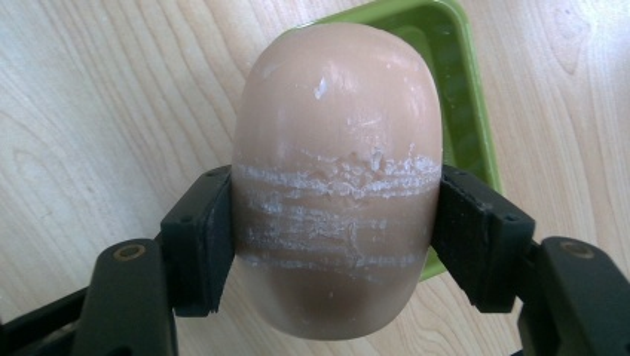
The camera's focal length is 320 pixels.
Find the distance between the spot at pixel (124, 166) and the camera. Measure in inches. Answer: 6.4 in
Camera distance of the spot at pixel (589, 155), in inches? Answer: 8.0 in
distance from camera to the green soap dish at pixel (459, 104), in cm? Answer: 15.3 cm
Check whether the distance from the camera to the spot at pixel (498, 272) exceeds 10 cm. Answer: No
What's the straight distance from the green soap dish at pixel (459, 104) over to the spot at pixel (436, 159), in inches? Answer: 3.5 in
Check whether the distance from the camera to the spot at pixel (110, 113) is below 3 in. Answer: No
